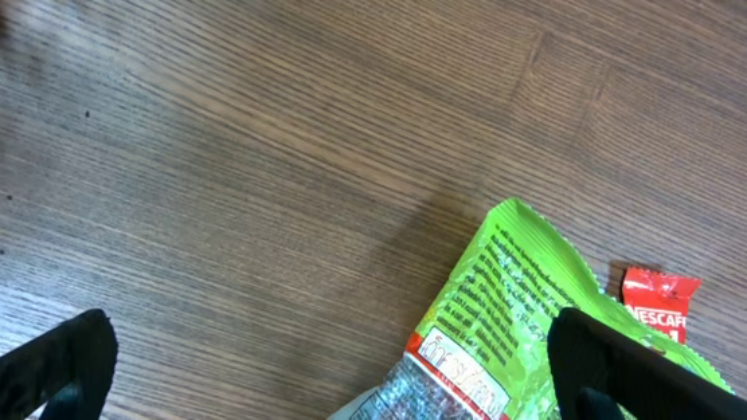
If the image were rotated a full 360 degrees, which side would the red sachet located at (657, 293) be on, right or left?
right
Gripper shoves the red sachet located at (657, 293) sideways, camera view: which way does it go, left or right?
right
